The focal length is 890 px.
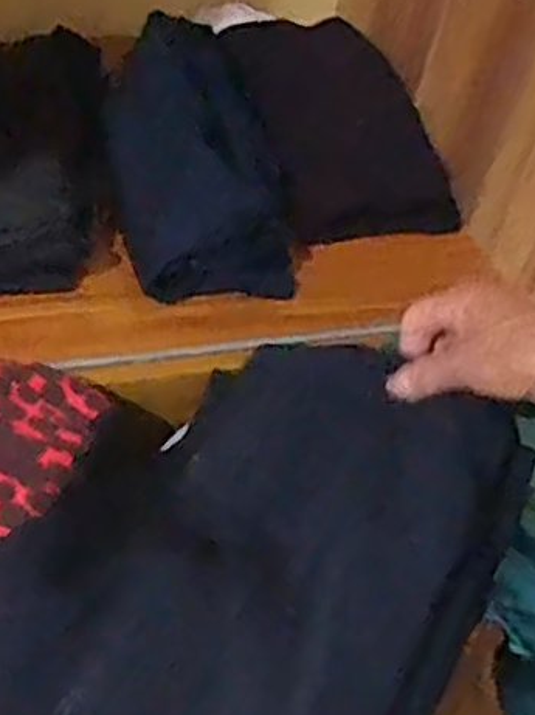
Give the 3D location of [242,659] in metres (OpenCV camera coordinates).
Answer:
(-0.011, 0.135, 0.396)

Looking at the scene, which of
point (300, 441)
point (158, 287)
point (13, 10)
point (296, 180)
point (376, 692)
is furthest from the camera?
point (13, 10)

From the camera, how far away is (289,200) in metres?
0.71

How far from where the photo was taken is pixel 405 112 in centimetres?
78.8

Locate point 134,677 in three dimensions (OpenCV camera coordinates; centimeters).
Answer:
(-5.9, 14.1, 38.9)

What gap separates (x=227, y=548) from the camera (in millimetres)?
452

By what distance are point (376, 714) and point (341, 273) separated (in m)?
0.37

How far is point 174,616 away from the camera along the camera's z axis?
411mm

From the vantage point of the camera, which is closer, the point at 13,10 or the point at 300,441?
the point at 300,441

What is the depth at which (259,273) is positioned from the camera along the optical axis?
663 mm

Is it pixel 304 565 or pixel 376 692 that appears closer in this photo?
pixel 376 692

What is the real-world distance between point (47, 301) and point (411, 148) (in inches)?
13.63

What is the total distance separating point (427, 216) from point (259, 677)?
0.44 meters

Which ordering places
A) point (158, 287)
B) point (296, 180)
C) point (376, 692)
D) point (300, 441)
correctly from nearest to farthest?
point (376, 692)
point (300, 441)
point (158, 287)
point (296, 180)

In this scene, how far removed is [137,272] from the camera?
25.19 inches

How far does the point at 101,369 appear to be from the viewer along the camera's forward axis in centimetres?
59.0

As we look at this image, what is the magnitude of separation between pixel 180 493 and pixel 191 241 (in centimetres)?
22.9

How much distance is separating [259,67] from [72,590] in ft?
1.70

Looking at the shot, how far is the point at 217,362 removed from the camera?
23.76 inches

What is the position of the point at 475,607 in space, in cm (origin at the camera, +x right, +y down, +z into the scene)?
(9.6, 11.6, 41.9)

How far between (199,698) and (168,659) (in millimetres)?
23

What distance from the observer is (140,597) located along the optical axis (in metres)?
0.42
